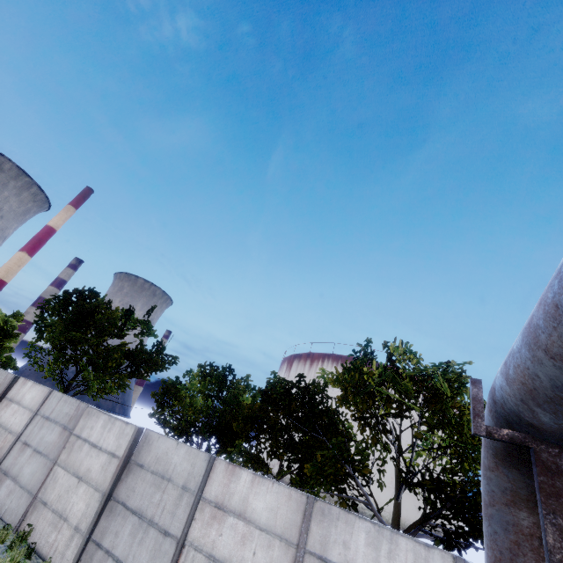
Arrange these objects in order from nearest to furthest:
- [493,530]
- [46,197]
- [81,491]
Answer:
1. [493,530]
2. [81,491]
3. [46,197]

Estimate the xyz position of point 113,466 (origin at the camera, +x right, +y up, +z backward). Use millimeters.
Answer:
(-5110, -5617, -8539)

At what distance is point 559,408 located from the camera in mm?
1398

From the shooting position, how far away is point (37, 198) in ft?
251

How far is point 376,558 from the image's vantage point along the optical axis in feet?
18.2

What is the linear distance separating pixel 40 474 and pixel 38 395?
3.63 metres

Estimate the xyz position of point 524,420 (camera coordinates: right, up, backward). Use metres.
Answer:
(1.50, -0.86, -1.74)

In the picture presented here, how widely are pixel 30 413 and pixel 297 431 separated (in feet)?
35.6

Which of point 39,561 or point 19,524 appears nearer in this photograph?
point 39,561

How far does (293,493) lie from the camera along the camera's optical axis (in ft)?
21.9

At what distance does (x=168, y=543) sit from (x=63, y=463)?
16.4 feet

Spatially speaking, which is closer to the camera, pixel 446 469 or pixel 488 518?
pixel 488 518

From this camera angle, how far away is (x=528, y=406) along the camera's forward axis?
1616 mm

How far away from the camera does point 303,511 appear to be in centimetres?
639

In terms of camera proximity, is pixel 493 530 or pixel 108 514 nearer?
pixel 493 530

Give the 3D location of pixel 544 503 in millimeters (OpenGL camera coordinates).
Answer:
(1508, -1271, -1611)

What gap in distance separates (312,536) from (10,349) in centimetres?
2442

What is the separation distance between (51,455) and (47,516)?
1976 millimetres

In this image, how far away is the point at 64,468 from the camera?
30.1 ft

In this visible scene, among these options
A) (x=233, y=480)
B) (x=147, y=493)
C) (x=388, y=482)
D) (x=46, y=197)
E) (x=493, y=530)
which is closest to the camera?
(x=493, y=530)

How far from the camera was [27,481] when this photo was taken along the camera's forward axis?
9516mm

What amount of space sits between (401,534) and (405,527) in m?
67.3

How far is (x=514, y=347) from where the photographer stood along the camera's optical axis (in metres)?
1.62
